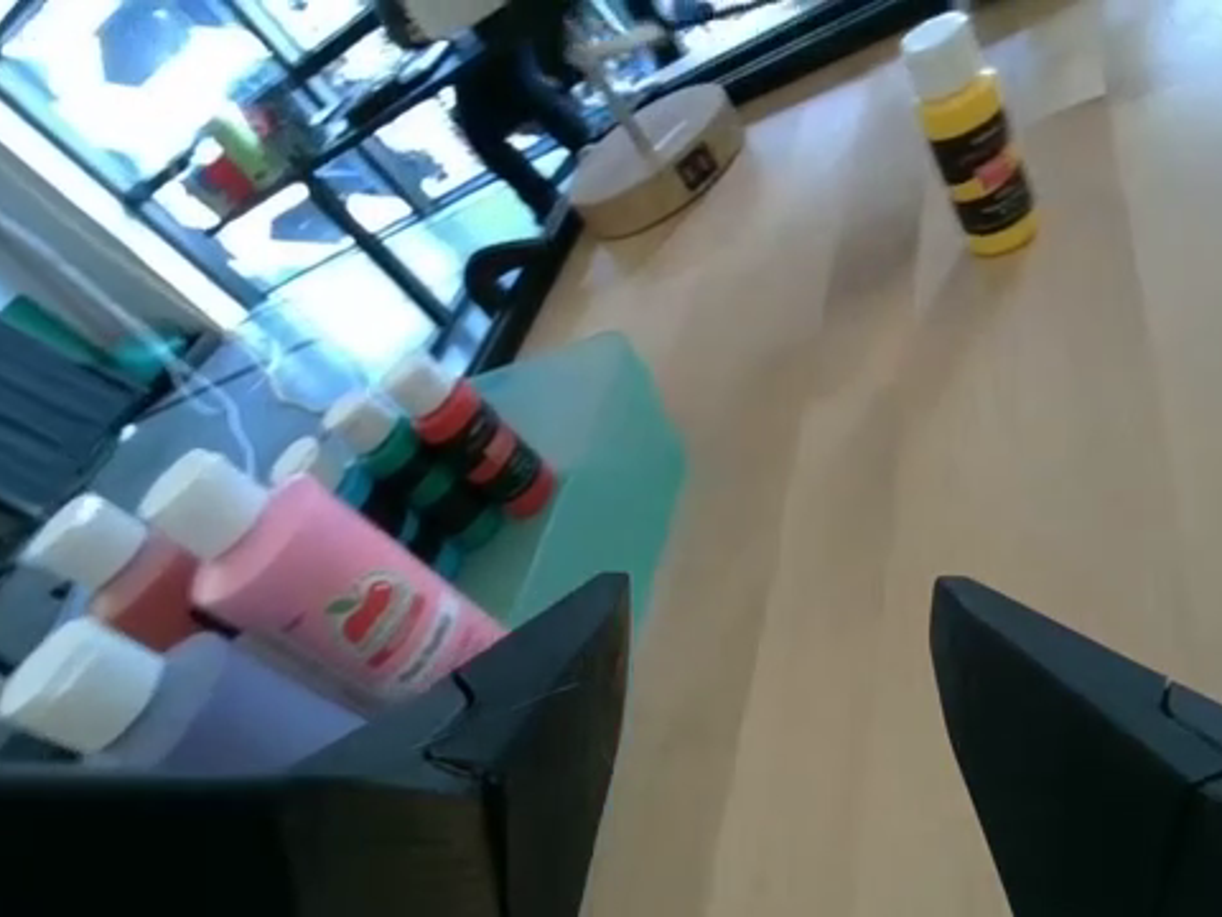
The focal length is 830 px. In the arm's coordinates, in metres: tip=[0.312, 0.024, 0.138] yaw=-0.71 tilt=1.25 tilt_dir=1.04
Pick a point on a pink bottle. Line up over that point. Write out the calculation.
Pink bottle: at (339, 587)
Where the gripper would land: below the picture
Error right in the picture ≈ -0.159 m
Error up in the picture ≈ 0.098 m
Picture right, in the arm's axes = (cos(yaw), sin(yaw)) = (cos(-0.71), sin(-0.71)) = (0.758, -0.652)
Picture up, in the arm's axes = (-sin(yaw), cos(yaw)) = (0.652, 0.758)
Move = error right × picture right + error up × picture up = -0.159 × (0.758, -0.652) + 0.098 × (0.652, 0.758) = (-0.057, 0.178) m
Goal = tip + move = (0.312, 0.024) + (-0.057, 0.178) = (0.255, 0.202) m
Length of the move = √((-0.057)² + 0.178²) = 0.187 m
Lined up before moving (within 0.02 m)? 0.187 ≥ 0.02, so no
